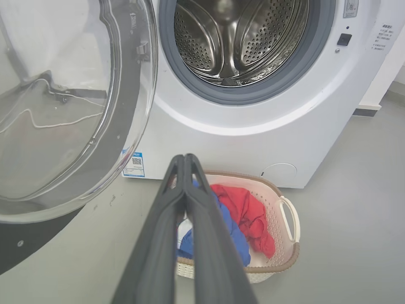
Operator: I want to know how far the spot at pixel [339, 73] is from the camera.
(A) 769 mm
(B) 457 mm
(C) 1295 mm
Robot: B
Operator: I want to know how far the spot at pixel [238, 42] is from the camera.
(A) 751 mm
(B) 1631 mm
Robot: A
Operator: I want to know how far the spot at pixel [269, 19] is from the camera.
(A) 353 mm
(B) 658 mm
Robot: B
Operator: I want to know how far the spot at pixel [344, 193] is from the camera.
(A) 472 mm
(B) 1898 mm
(C) 751 mm
(D) 1194 mm
Robot: C
Operator: I want to know how far the spot at pixel [375, 194] is from the camera.
(A) 384 mm
(B) 756 mm
Robot: B
Operator: I want to know how far the spot at pixel [269, 82] is from the camera.
(A) 490 mm
(B) 932 mm
(C) 1772 mm
Robot: A
